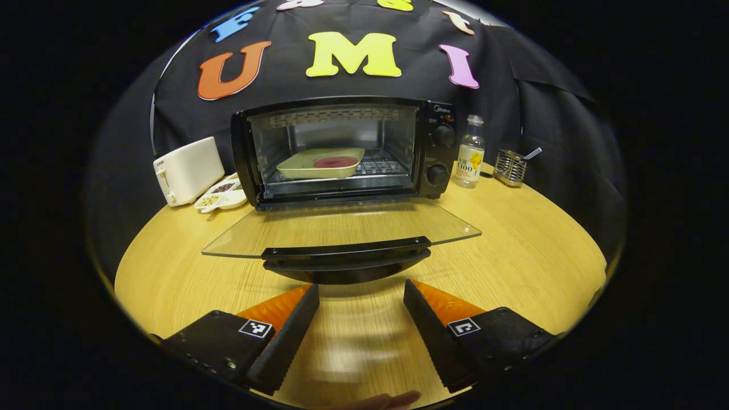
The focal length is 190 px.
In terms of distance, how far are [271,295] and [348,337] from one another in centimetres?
9.1

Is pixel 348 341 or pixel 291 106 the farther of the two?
pixel 291 106

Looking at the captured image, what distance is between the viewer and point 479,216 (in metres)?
0.263

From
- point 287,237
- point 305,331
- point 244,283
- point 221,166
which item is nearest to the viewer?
point 305,331

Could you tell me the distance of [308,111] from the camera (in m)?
0.205

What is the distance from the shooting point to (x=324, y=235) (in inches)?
9.31

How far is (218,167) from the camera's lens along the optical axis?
417mm

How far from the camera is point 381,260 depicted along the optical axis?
131 mm

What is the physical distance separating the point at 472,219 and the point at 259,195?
0.346m

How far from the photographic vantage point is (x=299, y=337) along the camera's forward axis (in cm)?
8.2

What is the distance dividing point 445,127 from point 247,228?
13.53 inches

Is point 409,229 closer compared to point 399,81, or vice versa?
point 409,229

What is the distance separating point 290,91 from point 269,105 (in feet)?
1.229

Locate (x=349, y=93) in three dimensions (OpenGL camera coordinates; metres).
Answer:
(-0.037, 0.409, -0.462)

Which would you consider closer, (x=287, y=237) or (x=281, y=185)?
(x=287, y=237)

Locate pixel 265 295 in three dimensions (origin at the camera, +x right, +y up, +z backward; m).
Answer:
(-0.099, -0.102, -0.149)

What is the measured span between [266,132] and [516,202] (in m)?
0.526

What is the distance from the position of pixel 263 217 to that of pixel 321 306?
200 millimetres

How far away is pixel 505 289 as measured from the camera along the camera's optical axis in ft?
0.450

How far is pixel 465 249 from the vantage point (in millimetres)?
202

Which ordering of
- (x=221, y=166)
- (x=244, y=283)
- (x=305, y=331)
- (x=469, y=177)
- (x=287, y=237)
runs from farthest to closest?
(x=221, y=166), (x=469, y=177), (x=287, y=237), (x=244, y=283), (x=305, y=331)

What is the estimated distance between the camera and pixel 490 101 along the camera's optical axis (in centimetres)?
50.4

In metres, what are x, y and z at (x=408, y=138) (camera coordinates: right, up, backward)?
(0.073, 0.122, -0.256)
